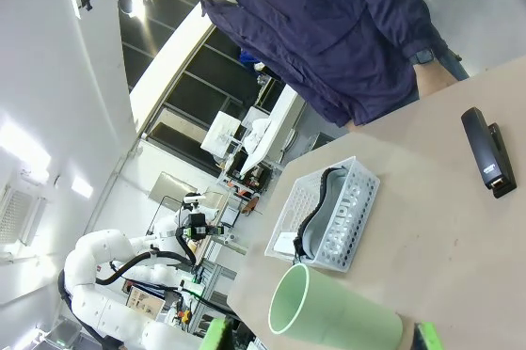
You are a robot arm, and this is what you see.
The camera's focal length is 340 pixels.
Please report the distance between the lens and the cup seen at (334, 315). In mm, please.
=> It's 368 mm away.
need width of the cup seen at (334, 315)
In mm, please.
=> Looks like 74 mm.
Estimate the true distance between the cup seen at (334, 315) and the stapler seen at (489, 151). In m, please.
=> Roughly 0.264 m in a straight line.
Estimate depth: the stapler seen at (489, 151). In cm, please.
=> Its depth is about 35.5 cm.
